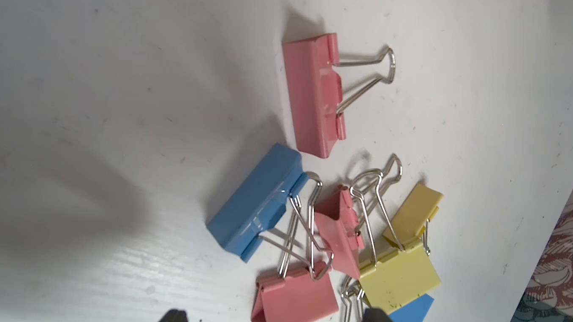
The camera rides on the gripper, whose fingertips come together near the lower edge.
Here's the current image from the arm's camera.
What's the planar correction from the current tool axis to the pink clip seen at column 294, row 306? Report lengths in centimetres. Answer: 1.0 cm right, then 5.4 cm down
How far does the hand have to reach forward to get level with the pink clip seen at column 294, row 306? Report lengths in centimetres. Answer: 4.6 cm
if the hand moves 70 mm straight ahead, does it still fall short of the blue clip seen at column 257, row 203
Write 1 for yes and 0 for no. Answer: 0
